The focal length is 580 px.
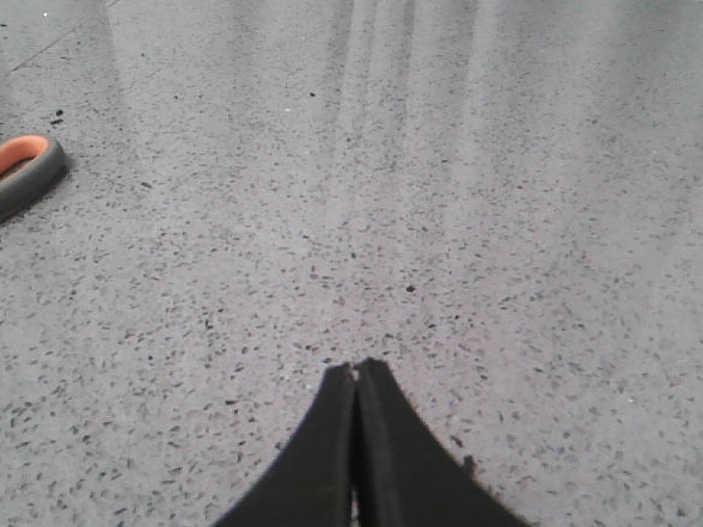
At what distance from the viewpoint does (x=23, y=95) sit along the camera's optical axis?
1.078ft

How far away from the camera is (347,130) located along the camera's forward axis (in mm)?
303

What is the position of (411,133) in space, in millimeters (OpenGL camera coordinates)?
(31, 68, -302)

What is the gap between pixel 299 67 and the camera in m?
0.373

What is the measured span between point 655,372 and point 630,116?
0.196 metres

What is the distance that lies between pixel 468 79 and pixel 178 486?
11.71 inches

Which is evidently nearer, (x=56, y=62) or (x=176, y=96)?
(x=176, y=96)

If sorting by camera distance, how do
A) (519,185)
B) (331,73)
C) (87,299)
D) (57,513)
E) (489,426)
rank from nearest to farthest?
(57,513) < (489,426) < (87,299) < (519,185) < (331,73)

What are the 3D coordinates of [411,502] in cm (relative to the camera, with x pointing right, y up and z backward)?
(0.7, -2.8, -7.0)

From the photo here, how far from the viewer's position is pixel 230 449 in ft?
0.509

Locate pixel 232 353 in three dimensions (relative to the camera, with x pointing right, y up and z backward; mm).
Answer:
(-37, -27, -181)

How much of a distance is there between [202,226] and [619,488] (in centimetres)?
16.8

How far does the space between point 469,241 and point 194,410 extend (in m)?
0.121

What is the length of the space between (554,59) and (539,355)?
283mm

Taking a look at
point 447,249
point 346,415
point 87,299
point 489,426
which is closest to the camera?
point 346,415

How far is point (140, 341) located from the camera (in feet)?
0.605

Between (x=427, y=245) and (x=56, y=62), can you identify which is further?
(x=56, y=62)

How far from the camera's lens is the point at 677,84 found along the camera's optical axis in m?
0.363

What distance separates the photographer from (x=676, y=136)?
30.5 cm

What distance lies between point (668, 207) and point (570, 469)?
0.488 feet

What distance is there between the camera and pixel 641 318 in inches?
7.74

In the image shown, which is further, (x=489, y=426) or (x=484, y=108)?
(x=484, y=108)

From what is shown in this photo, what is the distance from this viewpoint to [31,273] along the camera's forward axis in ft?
0.686
